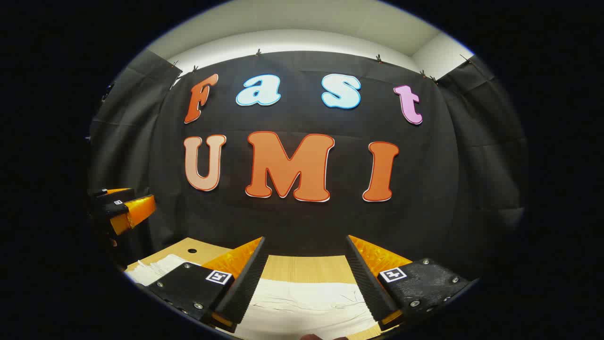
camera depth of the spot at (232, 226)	0.603 m
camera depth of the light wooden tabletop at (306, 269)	0.539 m
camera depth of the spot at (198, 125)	0.562 m
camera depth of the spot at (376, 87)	0.566 m
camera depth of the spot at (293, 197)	0.593 m
